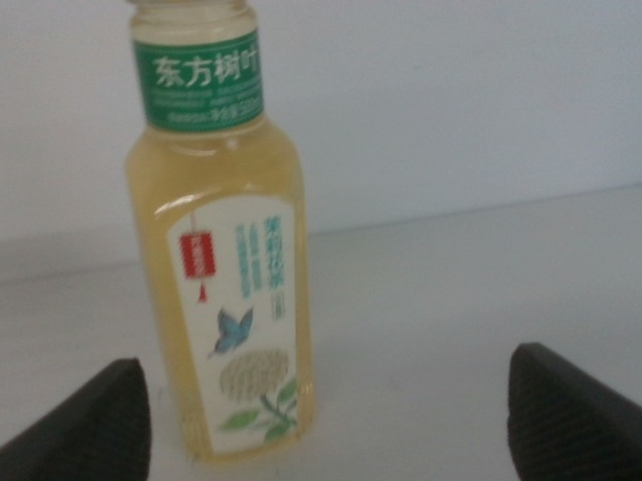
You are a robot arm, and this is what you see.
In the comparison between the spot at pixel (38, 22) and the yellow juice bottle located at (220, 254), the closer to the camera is the yellow juice bottle located at (220, 254).
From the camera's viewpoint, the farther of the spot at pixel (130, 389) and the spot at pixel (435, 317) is the spot at pixel (435, 317).
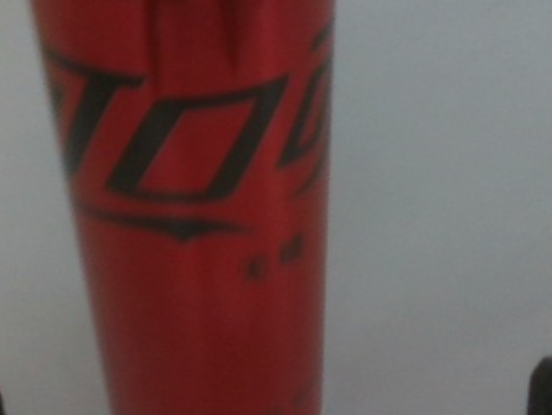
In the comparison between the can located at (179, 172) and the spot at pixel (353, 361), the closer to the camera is the can located at (179, 172).
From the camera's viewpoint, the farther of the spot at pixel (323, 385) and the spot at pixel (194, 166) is the spot at pixel (323, 385).
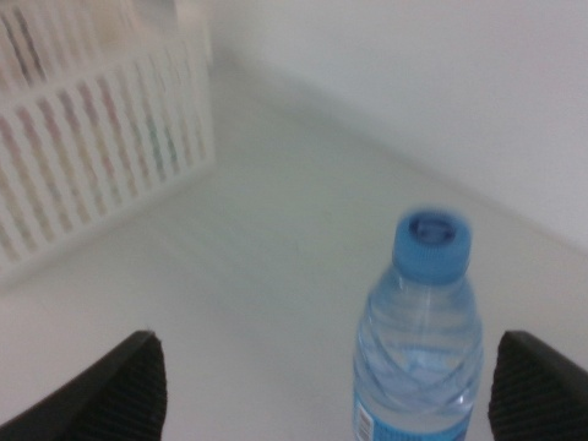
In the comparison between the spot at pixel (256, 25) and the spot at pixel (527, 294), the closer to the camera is the spot at pixel (527, 294).
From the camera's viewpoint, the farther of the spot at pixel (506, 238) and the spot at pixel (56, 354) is the spot at pixel (506, 238).
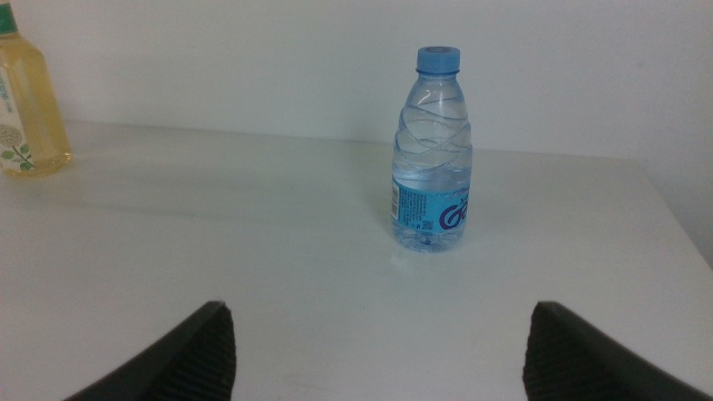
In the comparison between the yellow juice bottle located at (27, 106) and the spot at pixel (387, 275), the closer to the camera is the spot at pixel (387, 275).
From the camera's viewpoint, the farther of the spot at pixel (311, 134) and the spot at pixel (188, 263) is the spot at pixel (311, 134).
